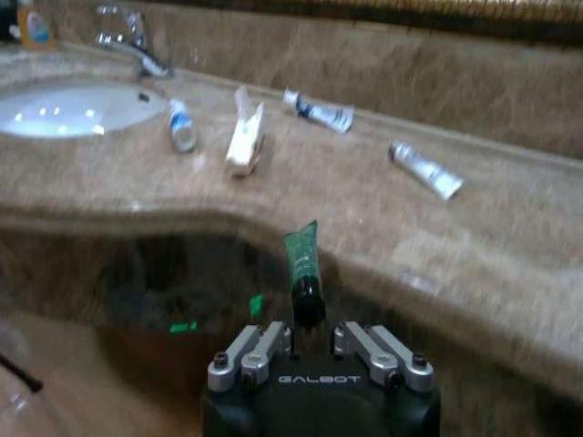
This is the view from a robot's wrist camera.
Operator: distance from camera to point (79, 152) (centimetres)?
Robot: approx. 47 centimetres
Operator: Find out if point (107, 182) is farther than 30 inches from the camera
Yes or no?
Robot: no
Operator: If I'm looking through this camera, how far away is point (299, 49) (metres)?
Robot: approx. 0.64 metres
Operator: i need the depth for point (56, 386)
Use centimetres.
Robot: approx. 107 centimetres
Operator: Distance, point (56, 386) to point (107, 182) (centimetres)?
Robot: approx. 102 centimetres
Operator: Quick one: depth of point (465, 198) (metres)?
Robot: approx. 0.41 metres
